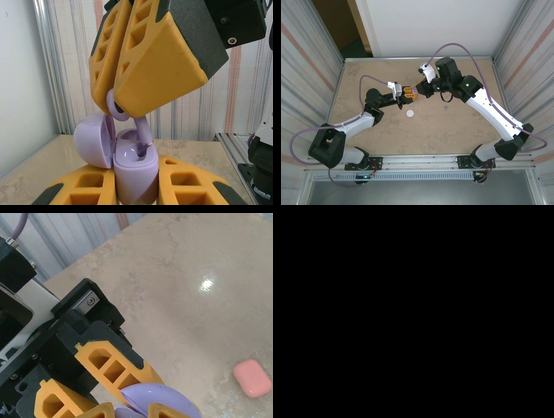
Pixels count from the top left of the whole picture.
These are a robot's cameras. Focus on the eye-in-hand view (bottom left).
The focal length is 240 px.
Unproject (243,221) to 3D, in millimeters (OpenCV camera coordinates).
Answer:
(266, -233, 600)

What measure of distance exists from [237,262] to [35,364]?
50.9 cm

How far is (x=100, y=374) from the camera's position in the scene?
0.129 metres

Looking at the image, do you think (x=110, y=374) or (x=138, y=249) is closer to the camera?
(x=110, y=374)

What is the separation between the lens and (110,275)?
2.012ft

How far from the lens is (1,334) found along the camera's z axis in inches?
4.22

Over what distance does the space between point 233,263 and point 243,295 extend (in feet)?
0.293

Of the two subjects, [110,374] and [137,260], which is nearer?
[110,374]

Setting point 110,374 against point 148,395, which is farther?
point 110,374

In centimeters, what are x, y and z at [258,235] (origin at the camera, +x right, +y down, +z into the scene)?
(28.6, -18.6, 56.3)

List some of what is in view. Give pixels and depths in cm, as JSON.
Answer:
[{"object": "pink case", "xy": [253, 378], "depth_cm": 37.9}]

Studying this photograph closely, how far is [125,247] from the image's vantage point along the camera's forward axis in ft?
2.148

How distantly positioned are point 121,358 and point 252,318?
402 millimetres

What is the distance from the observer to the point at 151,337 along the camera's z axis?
488 millimetres

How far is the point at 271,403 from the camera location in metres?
0.370

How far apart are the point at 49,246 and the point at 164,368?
0.479 m

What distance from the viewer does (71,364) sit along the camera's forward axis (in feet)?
0.539

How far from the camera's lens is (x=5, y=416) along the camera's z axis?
18.15 inches
